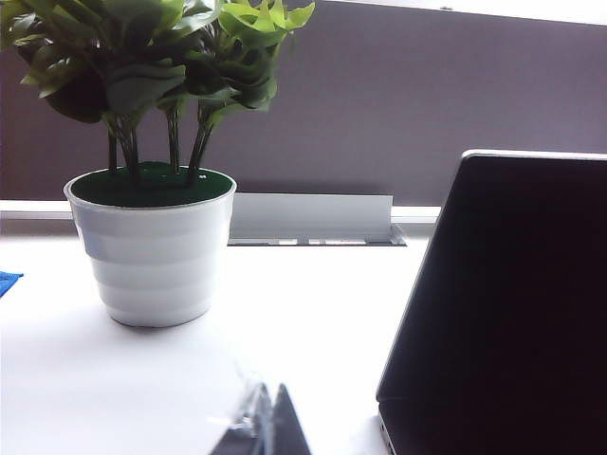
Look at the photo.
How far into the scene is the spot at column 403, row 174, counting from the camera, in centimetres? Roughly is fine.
Approx. 77 cm
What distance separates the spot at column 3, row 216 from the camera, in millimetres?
Approx. 694 mm
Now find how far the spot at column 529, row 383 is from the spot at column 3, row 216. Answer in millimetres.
Approx. 767 mm
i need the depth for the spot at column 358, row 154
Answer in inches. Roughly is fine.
Approx. 29 in
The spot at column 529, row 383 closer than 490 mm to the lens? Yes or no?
Yes
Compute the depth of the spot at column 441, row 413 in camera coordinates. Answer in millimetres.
Approx. 323 mm
